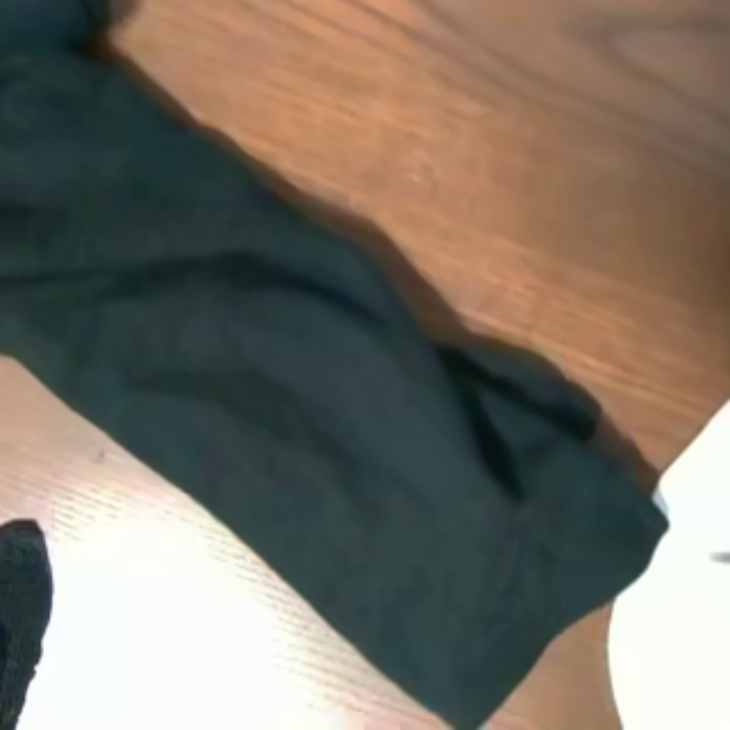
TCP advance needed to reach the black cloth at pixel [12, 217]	0.238 m
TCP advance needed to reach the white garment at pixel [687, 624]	0.167 m
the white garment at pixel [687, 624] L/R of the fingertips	Right
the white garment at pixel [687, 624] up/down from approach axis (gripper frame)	0.186 m down
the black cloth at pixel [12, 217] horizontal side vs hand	Left
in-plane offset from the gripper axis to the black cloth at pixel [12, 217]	0.177 m left, then 0.022 m down
